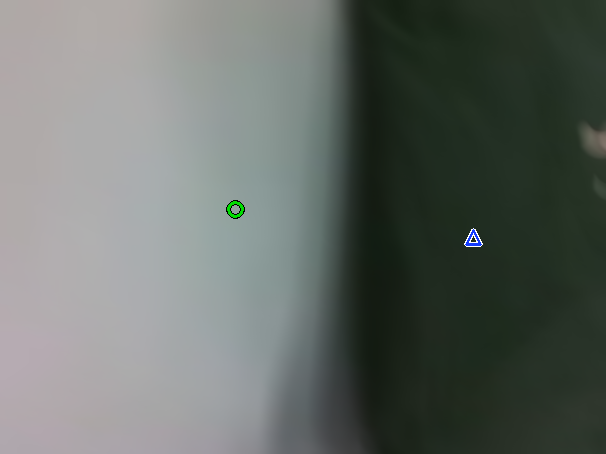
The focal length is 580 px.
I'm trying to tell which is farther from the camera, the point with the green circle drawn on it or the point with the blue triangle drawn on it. Farther: the point with the blue triangle drawn on it
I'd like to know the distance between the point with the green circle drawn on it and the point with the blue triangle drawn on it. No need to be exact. approx 11cm
